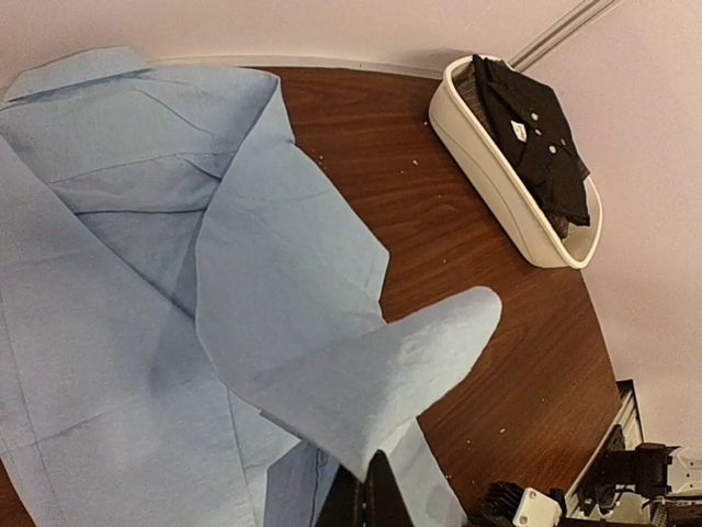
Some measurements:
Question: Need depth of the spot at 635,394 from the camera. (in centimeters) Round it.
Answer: 62 cm

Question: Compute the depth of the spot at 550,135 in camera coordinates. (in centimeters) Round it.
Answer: 50 cm

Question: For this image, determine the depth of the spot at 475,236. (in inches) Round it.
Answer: 19 in

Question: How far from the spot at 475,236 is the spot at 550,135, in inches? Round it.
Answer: 9 in

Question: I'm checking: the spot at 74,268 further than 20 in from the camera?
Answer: no

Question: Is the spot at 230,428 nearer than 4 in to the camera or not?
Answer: no

